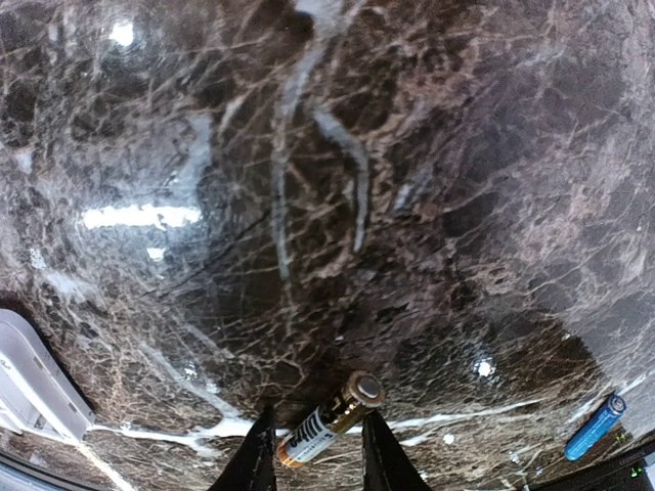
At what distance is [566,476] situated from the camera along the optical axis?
169mm

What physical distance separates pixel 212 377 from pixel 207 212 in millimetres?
47

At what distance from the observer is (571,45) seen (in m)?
0.042

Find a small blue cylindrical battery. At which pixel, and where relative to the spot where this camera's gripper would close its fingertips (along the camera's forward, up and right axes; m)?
(594, 429), offset (0.012, -0.028, 0.121)

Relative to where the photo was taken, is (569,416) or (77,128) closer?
(77,128)

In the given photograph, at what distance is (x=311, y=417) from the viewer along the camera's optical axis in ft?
0.281

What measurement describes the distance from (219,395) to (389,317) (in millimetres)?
52

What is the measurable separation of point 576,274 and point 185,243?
0.284 ft

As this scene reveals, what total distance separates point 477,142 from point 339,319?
0.044 m

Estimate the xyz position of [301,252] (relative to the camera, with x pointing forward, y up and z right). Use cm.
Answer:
(6.3, -0.1, -0.3)

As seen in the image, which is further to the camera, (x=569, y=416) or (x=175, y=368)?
(x=569, y=416)

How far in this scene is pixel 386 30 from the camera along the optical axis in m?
0.043

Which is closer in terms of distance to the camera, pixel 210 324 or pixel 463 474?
pixel 210 324

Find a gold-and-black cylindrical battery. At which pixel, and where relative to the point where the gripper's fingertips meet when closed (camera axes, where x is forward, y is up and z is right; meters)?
[329,419], offset (-0.012, 0.008, 0.002)

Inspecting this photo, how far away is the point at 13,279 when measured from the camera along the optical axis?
0.220 ft

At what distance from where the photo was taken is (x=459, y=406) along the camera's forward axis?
9.3cm

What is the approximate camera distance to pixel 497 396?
0.092 meters

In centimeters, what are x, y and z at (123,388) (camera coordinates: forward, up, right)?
(8.8, -4.3, -5.8)

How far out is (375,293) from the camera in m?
0.069
